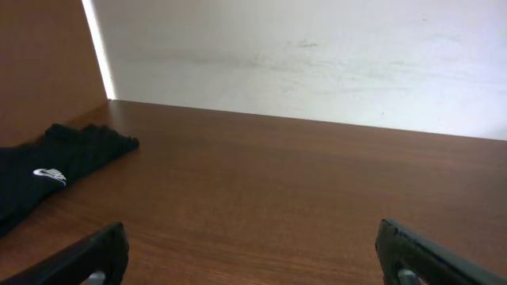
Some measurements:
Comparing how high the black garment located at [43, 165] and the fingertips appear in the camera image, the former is higher.
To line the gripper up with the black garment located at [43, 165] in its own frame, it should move 316 millimetres to the left and 126 millimetres down.
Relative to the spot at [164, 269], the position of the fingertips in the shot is higher.
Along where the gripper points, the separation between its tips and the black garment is 256 millimetres.
